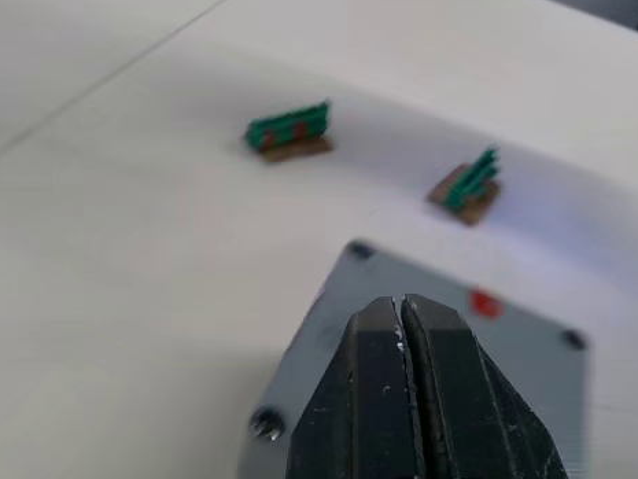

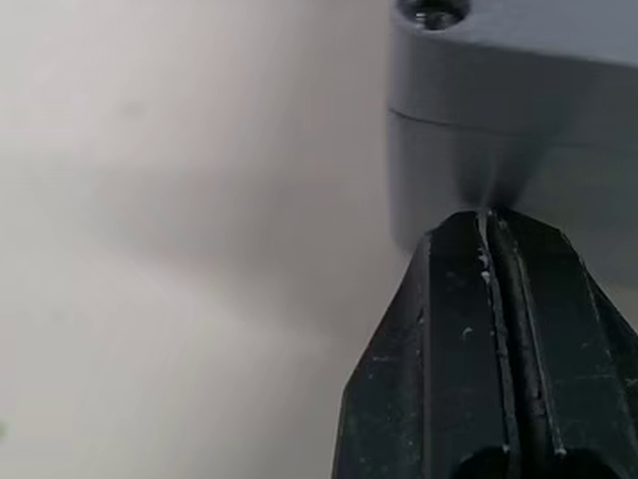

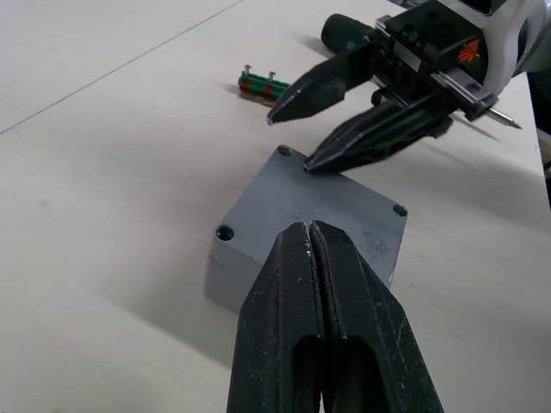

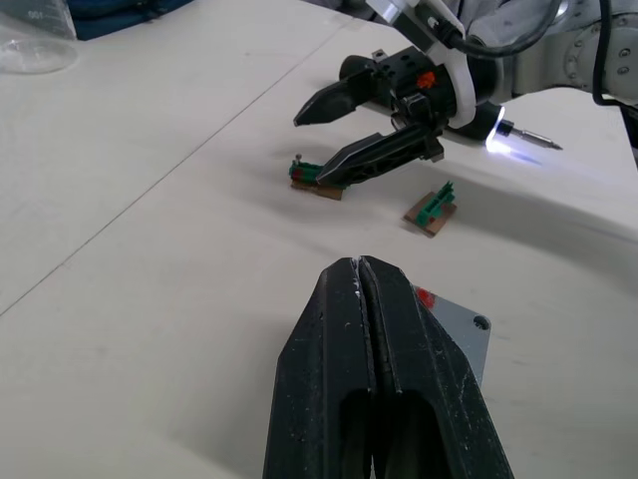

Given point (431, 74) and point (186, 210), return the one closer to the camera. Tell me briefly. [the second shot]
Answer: Should be point (431, 74).
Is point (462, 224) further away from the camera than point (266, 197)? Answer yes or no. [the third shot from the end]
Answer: no
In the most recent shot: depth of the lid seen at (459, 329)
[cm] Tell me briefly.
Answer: I'd say 17.1 centimetres.
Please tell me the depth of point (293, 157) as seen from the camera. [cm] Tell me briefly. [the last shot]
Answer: Its depth is about 31.5 centimetres.
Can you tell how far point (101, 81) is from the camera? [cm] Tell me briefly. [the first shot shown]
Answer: Roughly 27.7 centimetres from the viewpoint.
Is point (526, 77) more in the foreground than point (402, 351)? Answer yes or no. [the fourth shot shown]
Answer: no
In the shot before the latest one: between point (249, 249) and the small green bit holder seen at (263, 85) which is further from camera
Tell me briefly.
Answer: Farther: the small green bit holder seen at (263, 85)
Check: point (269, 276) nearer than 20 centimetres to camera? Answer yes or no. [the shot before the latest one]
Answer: yes
